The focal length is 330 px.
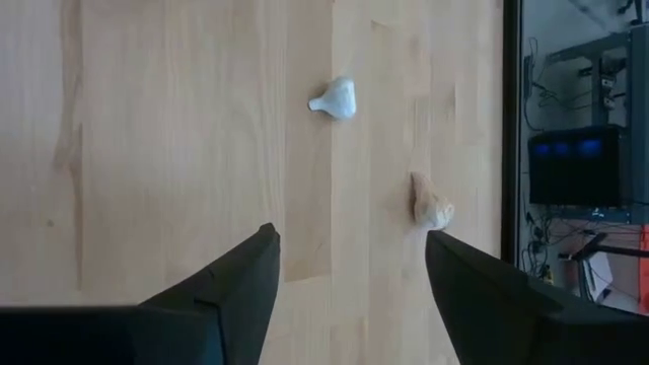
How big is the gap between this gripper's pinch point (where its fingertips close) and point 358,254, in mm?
221

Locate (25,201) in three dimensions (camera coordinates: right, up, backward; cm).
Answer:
(-17.2, -1.0, -18.6)

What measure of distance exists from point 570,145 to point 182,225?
2.50 m

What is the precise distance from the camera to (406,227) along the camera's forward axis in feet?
1.19

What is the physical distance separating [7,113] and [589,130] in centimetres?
258.4

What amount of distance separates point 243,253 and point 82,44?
0.666 ft

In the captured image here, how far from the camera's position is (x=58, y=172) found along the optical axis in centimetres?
19.3

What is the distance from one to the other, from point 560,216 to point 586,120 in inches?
31.12

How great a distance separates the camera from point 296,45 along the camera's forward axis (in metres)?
0.28

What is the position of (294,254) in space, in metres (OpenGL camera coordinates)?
(-0.027, -0.062, -0.283)

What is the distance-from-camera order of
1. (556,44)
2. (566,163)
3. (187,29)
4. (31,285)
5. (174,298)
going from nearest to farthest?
1. (174,298)
2. (31,285)
3. (187,29)
4. (566,163)
5. (556,44)

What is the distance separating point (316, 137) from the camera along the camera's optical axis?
0.29m

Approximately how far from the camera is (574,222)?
2.47 metres

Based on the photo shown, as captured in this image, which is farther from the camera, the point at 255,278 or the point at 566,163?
the point at 566,163

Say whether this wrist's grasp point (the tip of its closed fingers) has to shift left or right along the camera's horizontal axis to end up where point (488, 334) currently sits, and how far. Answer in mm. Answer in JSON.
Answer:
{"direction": "right", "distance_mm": 26}

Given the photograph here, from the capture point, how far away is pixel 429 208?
342 mm

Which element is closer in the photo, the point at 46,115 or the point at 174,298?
the point at 174,298

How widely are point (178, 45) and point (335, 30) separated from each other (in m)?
0.14

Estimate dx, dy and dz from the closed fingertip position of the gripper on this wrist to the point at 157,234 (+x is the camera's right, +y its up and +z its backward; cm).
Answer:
(-12.6, -1.7, -11.4)

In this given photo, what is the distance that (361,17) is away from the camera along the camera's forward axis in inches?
12.75

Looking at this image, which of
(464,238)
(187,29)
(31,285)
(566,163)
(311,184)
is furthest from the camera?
(566,163)

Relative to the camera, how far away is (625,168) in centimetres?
190.9

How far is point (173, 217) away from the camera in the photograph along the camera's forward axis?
0.23 m

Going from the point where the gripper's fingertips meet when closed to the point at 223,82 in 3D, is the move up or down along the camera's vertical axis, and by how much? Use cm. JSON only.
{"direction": "up", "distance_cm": 9.5}

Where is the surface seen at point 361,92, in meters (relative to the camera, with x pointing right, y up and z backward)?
(0.034, 0.089, -0.324)

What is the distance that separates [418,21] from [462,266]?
1.178 ft
